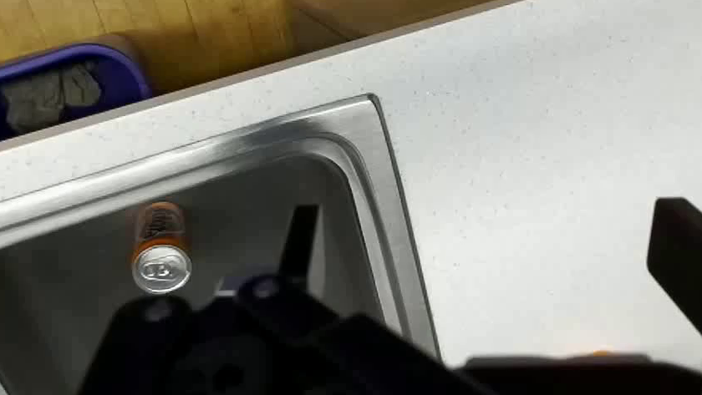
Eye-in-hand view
- the surface at (461, 287) depth estimate: 67.2 centimeters.
- nearest pick (the surface at (675, 164), the surface at (290, 86)): The surface at (290, 86).
- the surface at (186, 272) depth estimate: 60.7 centimeters.
- the surface at (108, 230) distance to camera: 67.9 centimeters.
- depth reading for the surface at (338, 93): 55.0 centimeters.
- depth of the surface at (50, 186): 52.0 centimeters.
- estimated 3D distance, the surface at (338, 93) to the surface at (50, 186): 25.7 centimeters.
